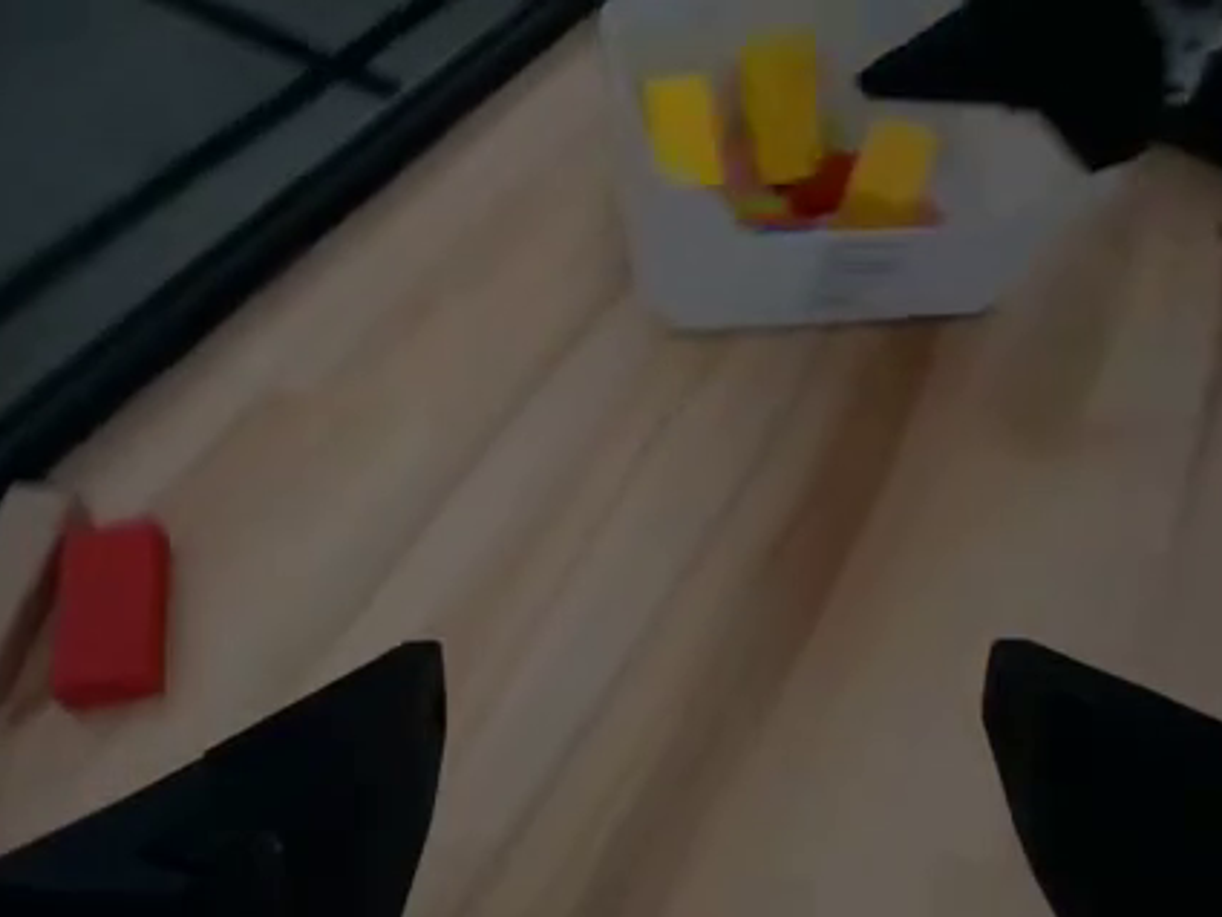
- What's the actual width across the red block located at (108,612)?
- around 0.035m
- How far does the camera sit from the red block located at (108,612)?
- around 0.303m
